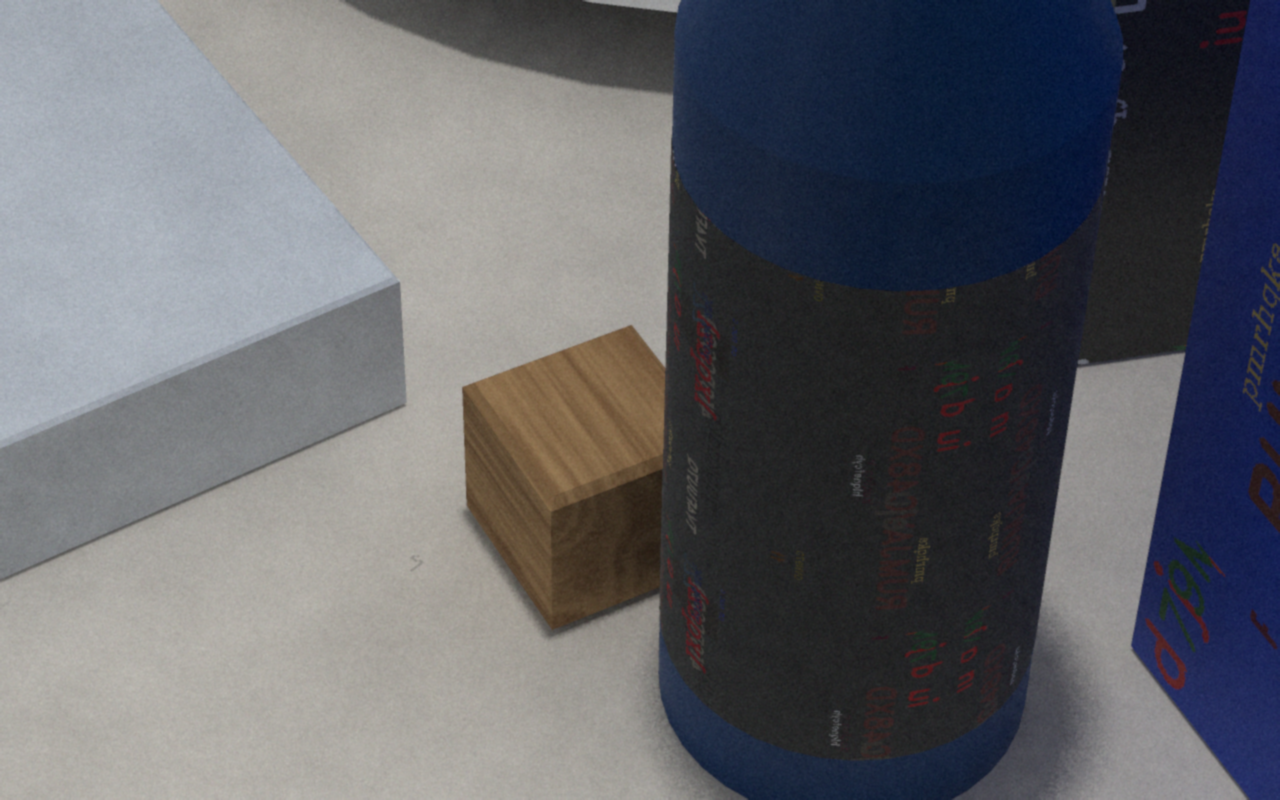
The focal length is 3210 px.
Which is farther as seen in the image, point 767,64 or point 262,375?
point 262,375

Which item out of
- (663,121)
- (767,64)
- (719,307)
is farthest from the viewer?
(663,121)

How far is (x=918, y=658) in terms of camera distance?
45.0 cm

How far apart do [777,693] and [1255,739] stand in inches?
2.84

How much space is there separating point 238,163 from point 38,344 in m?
0.05

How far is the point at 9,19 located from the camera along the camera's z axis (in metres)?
0.56

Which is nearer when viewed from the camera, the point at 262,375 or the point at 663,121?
the point at 262,375

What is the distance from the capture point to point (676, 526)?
45.6 centimetres

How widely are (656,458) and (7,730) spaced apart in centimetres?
10.6

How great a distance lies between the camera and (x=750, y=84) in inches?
15.34

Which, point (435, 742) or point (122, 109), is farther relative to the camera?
point (122, 109)

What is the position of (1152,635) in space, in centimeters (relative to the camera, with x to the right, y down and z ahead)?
(7.8, 3.6, 49.1)

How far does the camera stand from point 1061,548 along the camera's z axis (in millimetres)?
515

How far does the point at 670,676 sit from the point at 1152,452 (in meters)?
0.10

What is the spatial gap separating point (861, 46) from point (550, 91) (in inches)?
8.57

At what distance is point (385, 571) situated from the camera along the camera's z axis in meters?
0.51

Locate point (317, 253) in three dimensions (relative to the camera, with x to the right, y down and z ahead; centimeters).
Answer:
(-5.2, -2.4, 51.9)

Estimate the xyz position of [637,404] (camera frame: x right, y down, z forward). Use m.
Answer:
(0.000, 0.001, 0.494)

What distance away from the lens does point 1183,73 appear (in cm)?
50.1

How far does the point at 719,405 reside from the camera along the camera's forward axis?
0.43 m

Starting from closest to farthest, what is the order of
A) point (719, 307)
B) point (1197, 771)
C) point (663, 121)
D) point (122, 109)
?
point (719, 307), point (1197, 771), point (122, 109), point (663, 121)

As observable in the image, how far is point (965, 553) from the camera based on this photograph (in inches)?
17.22

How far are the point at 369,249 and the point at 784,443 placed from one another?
0.391ft
